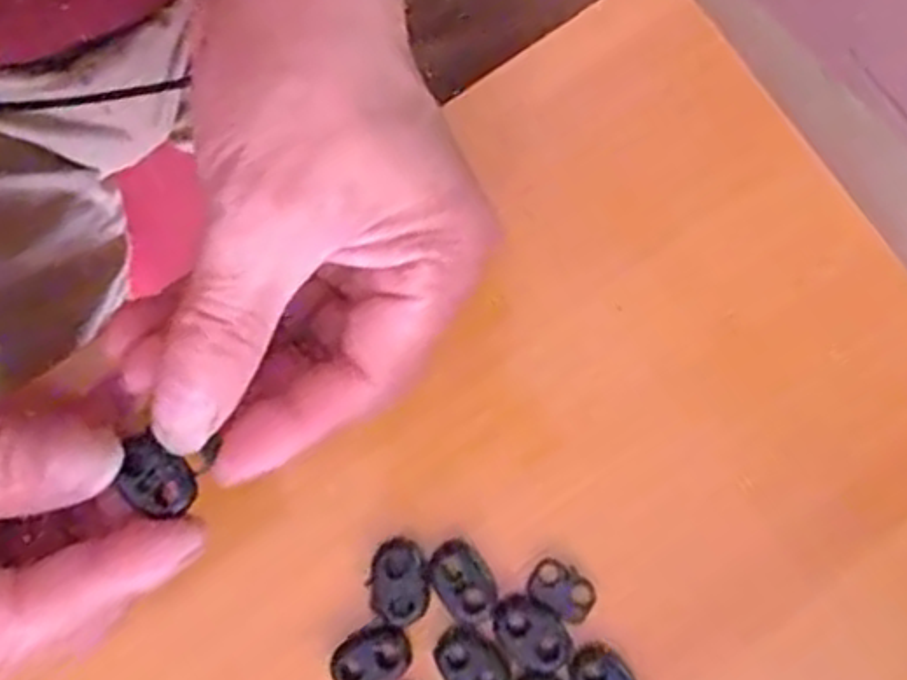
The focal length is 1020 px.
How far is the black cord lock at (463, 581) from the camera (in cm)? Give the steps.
Opposite edges: (458, 538), (458, 622)
True span ≈ 2.3 cm
Span in the image = 622 - 538 = 84 px
Depth = focal length · true span / span in the image = 1020 · 2.3 / 84 = 27.9 cm
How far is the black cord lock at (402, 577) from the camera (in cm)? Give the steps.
Opposite edges: (399, 536), (399, 627)
True span ≈ 2.5 cm
Span in the image = 627 - 536 = 91 px
Depth = focal length · true span / span in the image = 1020 · 2.5 / 91 = 28.0 cm
